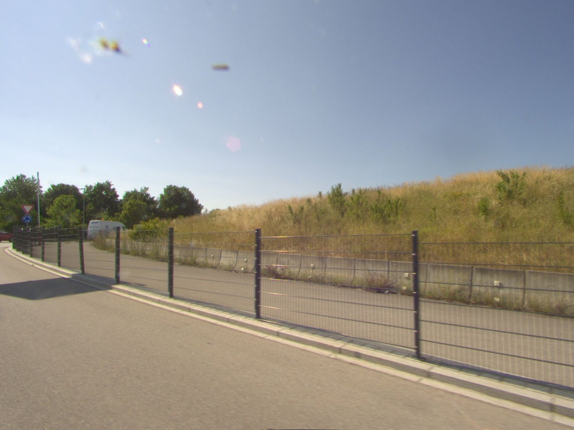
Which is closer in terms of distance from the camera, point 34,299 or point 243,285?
point 34,299

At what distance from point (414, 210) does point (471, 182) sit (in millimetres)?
8677

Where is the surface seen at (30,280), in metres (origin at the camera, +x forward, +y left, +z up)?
(9.52, 6.74, -1.67)

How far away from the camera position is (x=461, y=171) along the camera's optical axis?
22109 millimetres

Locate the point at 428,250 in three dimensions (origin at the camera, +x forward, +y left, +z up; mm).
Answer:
(12468, -5087, -1238)

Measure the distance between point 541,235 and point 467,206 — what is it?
3783mm

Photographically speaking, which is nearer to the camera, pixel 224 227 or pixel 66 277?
pixel 66 277

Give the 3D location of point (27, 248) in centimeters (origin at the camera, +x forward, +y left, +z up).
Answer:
(1702, 1216, -154)

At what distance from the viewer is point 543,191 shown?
589 inches

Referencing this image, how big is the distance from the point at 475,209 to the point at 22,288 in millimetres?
15498

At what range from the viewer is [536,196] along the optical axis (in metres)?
15.0

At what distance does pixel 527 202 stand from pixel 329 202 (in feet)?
32.7

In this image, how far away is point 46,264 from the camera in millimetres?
12802

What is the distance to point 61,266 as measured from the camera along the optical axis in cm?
1204

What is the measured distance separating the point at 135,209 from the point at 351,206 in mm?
64972

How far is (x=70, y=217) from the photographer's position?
224 ft

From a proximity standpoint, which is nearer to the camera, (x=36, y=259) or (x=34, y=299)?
(x=34, y=299)

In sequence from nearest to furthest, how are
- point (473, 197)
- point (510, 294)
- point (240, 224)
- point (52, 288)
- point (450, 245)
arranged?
point (510, 294), point (52, 288), point (450, 245), point (473, 197), point (240, 224)

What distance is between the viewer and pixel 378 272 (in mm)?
9177

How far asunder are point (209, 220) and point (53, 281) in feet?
59.8

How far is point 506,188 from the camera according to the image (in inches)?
586

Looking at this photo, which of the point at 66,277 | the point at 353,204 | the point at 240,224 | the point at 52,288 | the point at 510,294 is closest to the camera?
the point at 510,294

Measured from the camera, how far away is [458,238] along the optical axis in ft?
40.8
